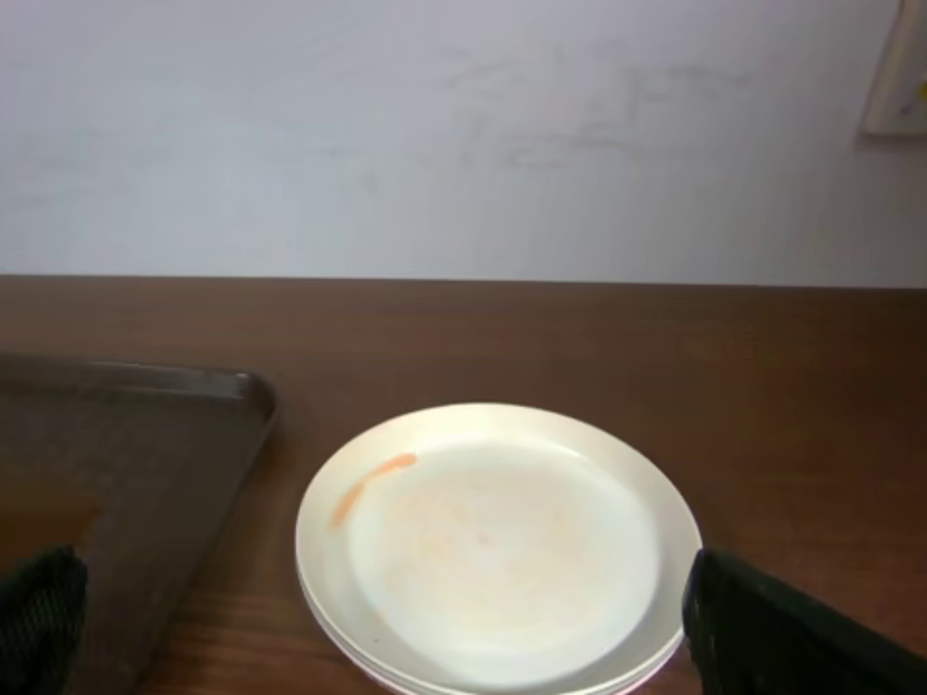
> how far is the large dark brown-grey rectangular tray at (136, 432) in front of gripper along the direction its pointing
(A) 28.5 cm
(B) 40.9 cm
(A) 28.5 cm
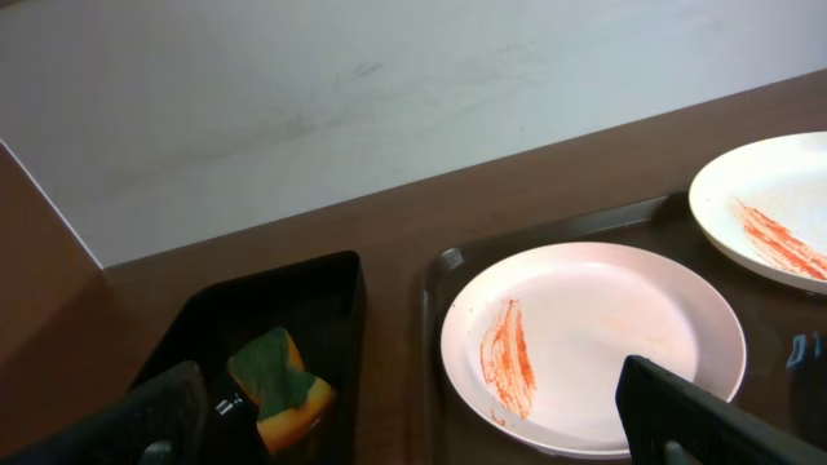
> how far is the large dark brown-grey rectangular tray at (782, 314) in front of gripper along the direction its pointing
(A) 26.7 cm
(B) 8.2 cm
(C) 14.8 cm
(C) 14.8 cm
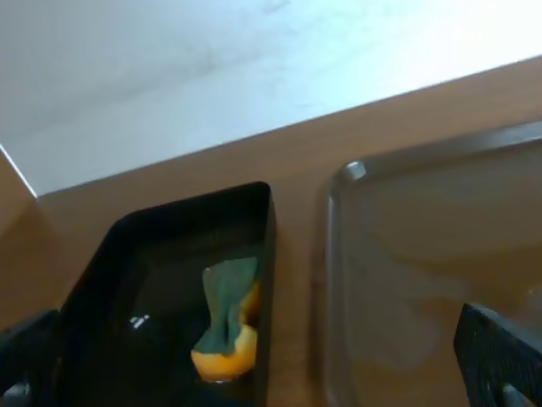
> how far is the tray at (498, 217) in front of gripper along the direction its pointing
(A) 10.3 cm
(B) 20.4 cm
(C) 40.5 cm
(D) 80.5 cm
(B) 20.4 cm
